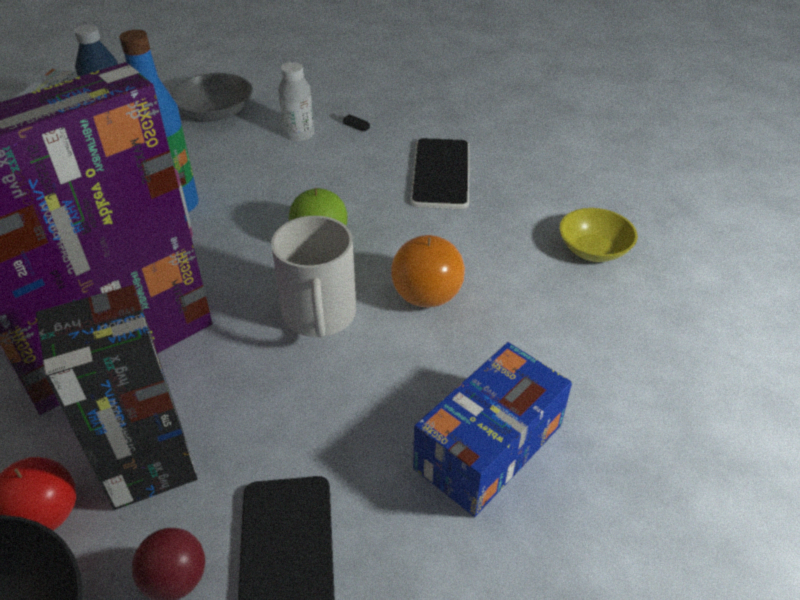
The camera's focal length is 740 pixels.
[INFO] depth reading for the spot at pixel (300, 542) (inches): 25.0
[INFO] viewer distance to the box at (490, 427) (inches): 25.4
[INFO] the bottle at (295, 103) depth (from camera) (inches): 41.6
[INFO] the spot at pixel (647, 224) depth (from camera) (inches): 37.8
